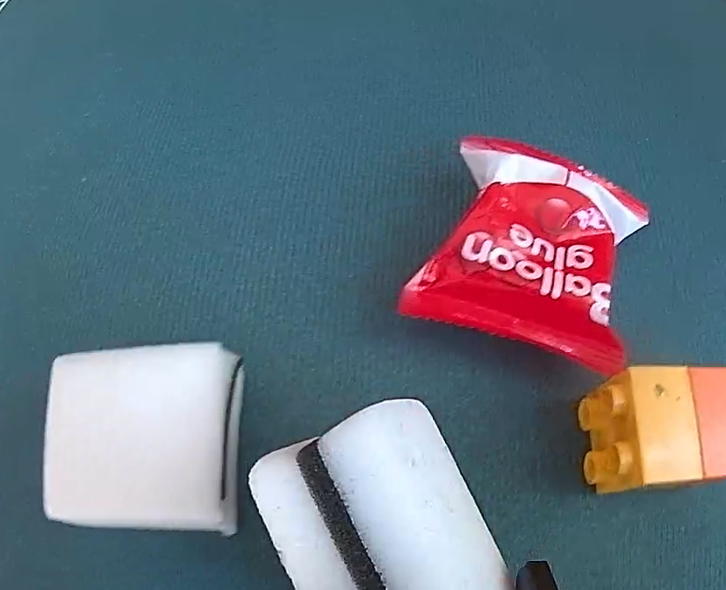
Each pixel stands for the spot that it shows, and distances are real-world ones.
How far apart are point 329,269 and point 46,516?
11.8cm

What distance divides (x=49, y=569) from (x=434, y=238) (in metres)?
0.160

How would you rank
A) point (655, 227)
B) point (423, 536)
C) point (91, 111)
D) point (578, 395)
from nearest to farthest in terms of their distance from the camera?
point (423, 536), point (578, 395), point (655, 227), point (91, 111)

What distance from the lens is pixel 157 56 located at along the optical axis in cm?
22.0

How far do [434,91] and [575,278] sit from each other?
0.346 feet

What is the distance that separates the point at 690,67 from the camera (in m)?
0.231

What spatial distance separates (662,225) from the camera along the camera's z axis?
0.601 feet

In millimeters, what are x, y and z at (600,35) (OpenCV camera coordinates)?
(110, -139, 234)

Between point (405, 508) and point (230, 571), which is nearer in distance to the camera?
point (405, 508)

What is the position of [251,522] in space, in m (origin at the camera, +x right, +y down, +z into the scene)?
(-0.032, 0.060, 0.137)

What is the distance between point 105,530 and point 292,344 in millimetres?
79

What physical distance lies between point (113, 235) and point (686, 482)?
0.641ft

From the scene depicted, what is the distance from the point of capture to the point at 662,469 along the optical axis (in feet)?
0.374

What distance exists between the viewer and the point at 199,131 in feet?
0.648

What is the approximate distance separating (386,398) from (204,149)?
4.56 inches

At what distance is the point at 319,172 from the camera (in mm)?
188

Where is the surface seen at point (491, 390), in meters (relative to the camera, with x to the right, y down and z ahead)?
(0.038, 0.028, 0.153)

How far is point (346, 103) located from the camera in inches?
8.00

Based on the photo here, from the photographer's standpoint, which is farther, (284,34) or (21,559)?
(284,34)

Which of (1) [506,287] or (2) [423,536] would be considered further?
(1) [506,287]

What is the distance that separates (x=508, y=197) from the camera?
0.153 meters

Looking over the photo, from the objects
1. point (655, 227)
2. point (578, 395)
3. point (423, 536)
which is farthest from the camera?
point (655, 227)

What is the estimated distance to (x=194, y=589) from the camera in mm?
128
